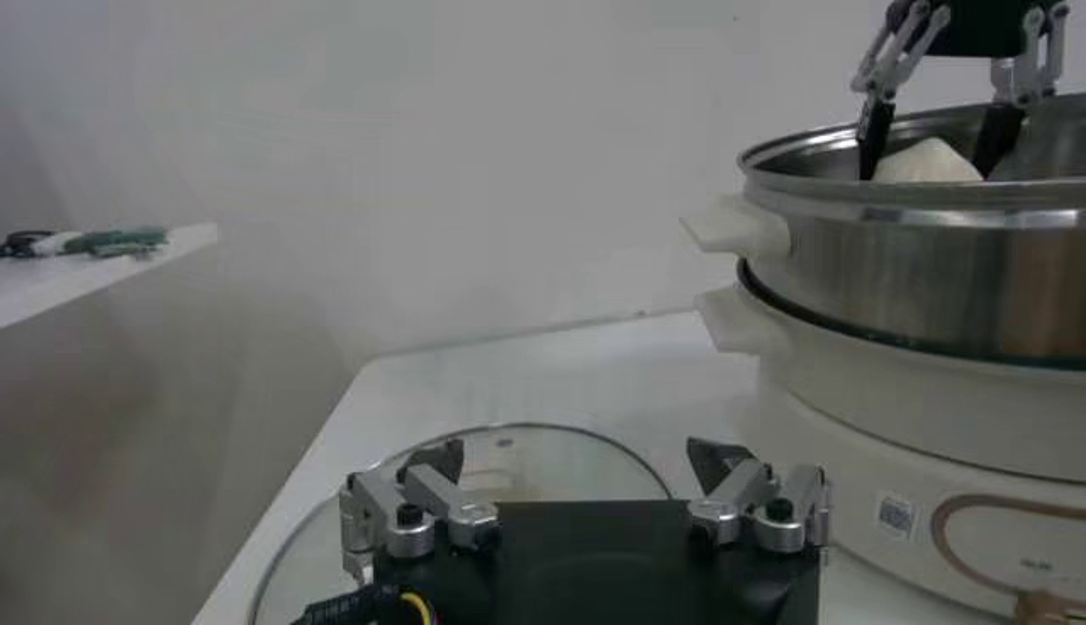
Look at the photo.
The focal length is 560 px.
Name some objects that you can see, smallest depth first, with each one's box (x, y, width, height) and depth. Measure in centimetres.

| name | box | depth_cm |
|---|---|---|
| white electric steamer pot | [684, 127, 402, 488] | 23.8 |
| glass lid | [249, 425, 421, 200] | 38.6 |

